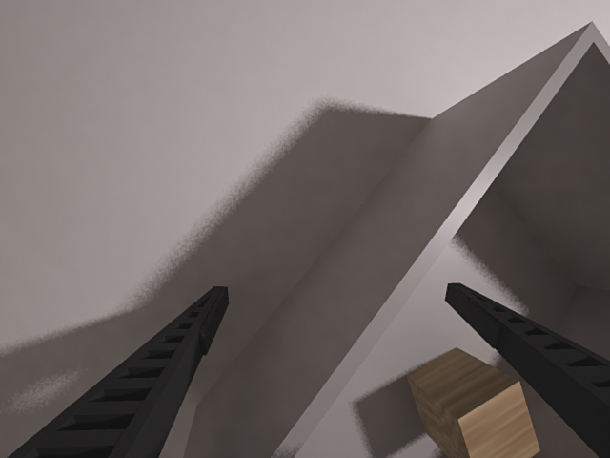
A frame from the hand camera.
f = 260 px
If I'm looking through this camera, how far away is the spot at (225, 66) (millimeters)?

125

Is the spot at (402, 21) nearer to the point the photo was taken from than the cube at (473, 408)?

no

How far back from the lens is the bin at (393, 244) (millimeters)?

81

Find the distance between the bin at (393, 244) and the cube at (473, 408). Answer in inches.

3.5

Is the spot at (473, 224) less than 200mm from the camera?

yes

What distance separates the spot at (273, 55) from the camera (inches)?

5.2

